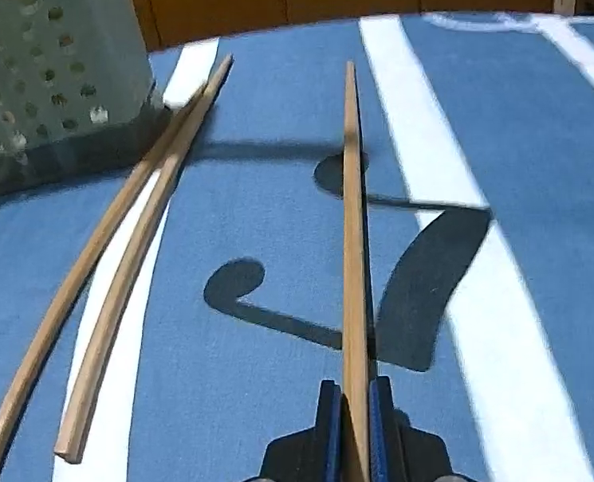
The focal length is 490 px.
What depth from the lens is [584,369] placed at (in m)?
0.13

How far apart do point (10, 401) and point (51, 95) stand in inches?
5.88

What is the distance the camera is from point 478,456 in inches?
4.61

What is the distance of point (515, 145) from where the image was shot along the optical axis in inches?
8.30

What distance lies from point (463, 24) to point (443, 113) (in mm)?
134

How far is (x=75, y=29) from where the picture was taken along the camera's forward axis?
19.6cm

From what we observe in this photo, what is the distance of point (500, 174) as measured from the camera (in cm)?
19.8

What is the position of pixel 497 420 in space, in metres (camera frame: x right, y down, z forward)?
(0.055, 0.050, 0.123)

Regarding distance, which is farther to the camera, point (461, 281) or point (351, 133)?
point (351, 133)

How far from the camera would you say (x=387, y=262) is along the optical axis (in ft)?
0.57

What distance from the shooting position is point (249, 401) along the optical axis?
0.469 ft

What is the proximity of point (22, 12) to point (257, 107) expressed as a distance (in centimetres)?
14.0

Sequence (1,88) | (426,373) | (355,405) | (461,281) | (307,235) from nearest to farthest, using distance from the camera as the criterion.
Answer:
(355,405) < (426,373) < (461,281) < (307,235) < (1,88)

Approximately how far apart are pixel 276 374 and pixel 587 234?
0.415ft

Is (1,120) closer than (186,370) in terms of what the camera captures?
No

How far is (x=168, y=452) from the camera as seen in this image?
134 mm

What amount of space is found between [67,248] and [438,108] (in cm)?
19.5

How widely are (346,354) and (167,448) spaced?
0.06m

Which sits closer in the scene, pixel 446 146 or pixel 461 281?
pixel 461 281

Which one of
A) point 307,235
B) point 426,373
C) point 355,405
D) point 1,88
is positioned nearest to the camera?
point 355,405

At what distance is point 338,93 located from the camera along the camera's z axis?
0.875 ft

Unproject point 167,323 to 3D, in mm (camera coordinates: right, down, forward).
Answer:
(-46, 29, 170)

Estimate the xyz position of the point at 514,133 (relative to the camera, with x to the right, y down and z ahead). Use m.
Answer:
(0.104, -0.054, 0.218)
